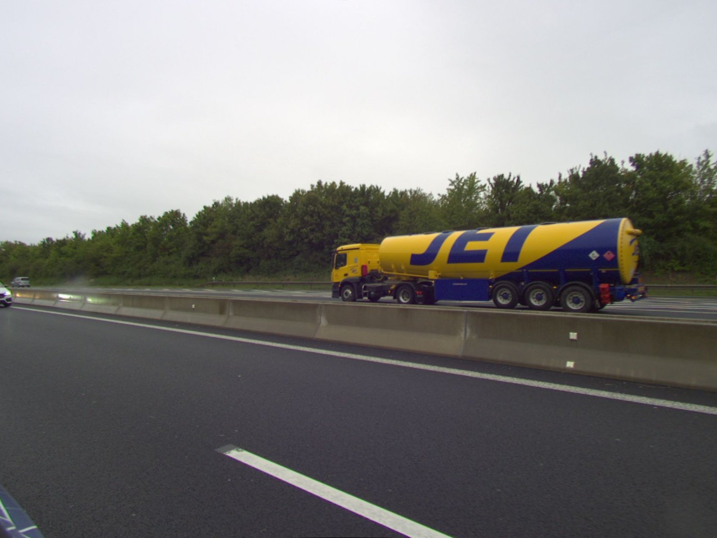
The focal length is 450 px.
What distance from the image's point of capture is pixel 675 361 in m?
5.87

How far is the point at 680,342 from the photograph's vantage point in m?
5.93

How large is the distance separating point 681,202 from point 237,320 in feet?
125

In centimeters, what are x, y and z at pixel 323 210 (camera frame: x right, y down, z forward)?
(-456, -734, 5715)

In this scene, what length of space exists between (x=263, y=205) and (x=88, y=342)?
174ft

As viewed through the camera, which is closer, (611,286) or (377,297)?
(611,286)

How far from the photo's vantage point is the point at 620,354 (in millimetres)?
6229

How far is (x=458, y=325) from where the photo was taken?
7.84 metres

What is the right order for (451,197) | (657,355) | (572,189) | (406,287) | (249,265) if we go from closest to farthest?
1. (657,355)
2. (406,287)
3. (572,189)
4. (451,197)
5. (249,265)

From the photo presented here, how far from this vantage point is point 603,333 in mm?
6435

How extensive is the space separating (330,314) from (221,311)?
4.10 meters

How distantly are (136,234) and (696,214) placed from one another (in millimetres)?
78973

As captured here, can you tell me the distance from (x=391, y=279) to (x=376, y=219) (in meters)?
31.5

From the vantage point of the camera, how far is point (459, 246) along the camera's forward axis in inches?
761

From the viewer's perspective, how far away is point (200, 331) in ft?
39.2

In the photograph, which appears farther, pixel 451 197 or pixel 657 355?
pixel 451 197

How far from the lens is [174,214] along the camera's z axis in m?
73.9

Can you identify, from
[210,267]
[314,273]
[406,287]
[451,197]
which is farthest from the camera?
[210,267]

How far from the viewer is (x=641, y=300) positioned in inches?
584

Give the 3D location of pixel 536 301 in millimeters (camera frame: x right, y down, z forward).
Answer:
(6626, 1184, 16930)

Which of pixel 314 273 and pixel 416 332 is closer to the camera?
pixel 416 332

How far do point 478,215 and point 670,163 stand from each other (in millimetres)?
18993

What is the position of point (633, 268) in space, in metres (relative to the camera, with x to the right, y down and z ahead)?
(9.14, -0.03, 15.16)
